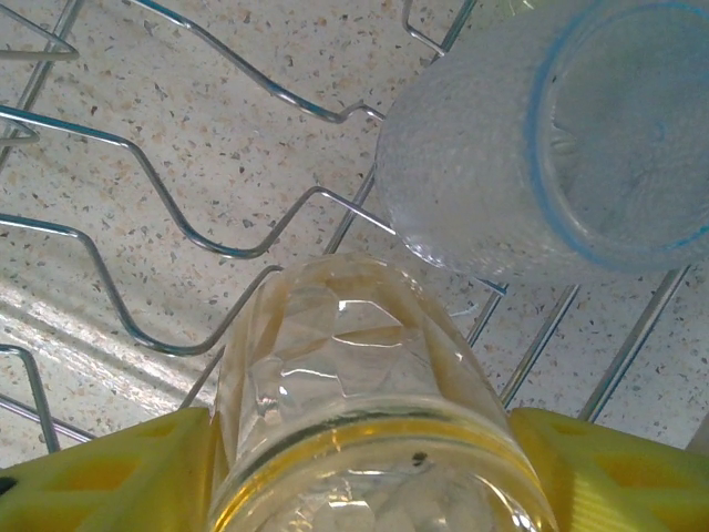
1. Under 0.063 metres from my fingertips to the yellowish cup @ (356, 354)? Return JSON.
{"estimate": true}
